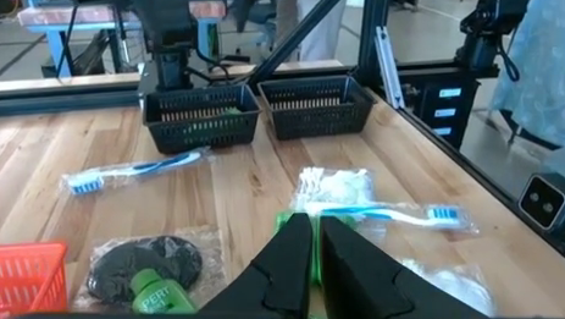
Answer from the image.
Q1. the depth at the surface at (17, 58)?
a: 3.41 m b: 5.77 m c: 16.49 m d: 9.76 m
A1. a

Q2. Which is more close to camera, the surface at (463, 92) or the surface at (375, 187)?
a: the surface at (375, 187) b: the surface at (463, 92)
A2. a

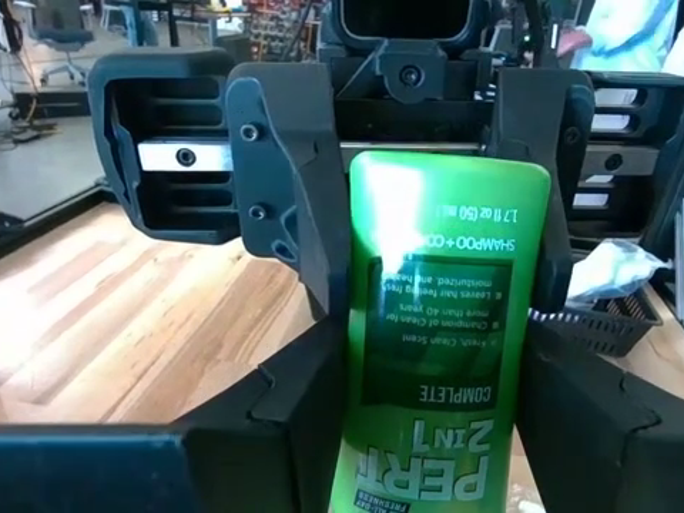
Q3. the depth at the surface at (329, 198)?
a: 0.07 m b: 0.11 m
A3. b

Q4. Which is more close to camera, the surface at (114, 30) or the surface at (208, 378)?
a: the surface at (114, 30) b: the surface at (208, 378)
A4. b

